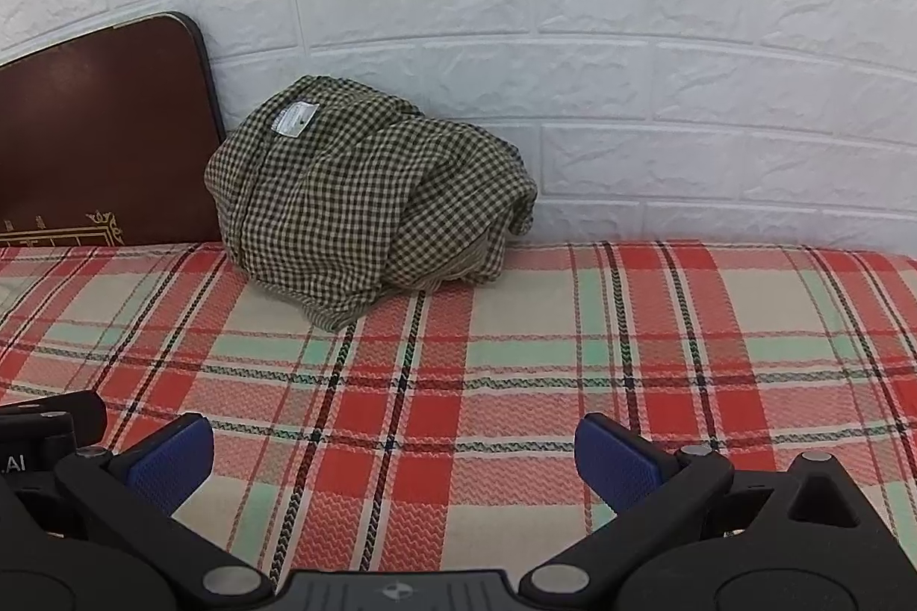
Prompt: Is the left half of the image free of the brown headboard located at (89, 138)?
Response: No

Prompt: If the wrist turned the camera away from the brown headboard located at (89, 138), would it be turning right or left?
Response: Right

